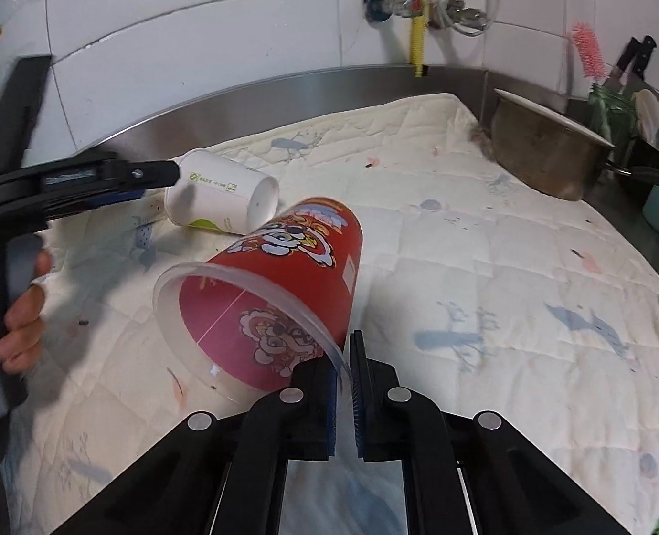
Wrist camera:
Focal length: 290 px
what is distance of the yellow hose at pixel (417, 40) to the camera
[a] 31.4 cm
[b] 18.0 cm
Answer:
[a] 31.4 cm
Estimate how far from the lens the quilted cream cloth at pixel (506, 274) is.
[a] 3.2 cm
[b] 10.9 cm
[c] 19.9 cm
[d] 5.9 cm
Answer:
[c] 19.9 cm
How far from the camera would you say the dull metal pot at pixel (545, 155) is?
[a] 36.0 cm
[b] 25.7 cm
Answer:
[b] 25.7 cm
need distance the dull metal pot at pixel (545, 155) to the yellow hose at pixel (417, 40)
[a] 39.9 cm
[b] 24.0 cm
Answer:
[b] 24.0 cm
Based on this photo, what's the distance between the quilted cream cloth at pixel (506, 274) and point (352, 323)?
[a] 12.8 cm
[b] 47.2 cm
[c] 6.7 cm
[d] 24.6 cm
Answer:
[a] 12.8 cm
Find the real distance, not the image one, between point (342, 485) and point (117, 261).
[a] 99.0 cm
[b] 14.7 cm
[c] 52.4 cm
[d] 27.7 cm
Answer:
[d] 27.7 cm
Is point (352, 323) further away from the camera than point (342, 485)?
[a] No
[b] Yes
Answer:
[b] Yes
